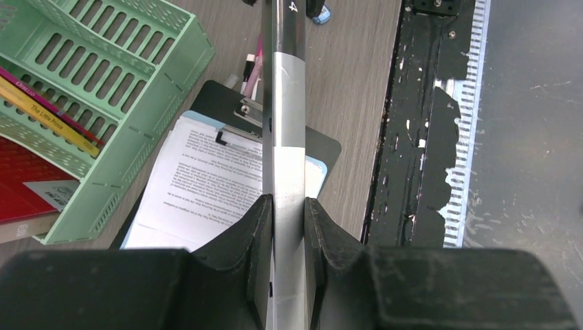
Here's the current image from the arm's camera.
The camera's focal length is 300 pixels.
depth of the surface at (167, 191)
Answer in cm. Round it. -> 40cm
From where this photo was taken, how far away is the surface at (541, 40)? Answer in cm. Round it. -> 45cm
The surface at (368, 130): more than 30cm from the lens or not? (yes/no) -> yes
